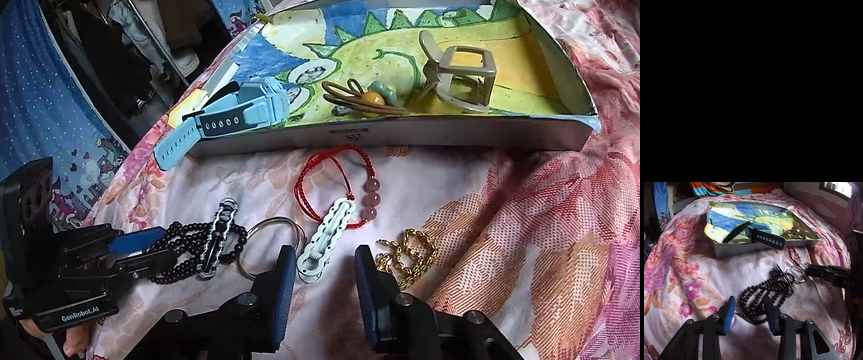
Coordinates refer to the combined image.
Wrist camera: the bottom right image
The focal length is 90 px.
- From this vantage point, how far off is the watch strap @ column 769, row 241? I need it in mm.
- About 117 millimetres.
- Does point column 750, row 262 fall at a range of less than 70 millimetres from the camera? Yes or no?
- No.
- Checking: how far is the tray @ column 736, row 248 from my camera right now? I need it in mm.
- About 149 millimetres.
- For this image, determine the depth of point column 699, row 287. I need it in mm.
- About 98 millimetres.
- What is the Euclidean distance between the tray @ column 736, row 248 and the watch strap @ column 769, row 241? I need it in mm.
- About 61 millimetres.
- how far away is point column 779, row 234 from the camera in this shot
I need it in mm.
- About 238 millimetres.
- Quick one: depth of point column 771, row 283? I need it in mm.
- About 143 millimetres.
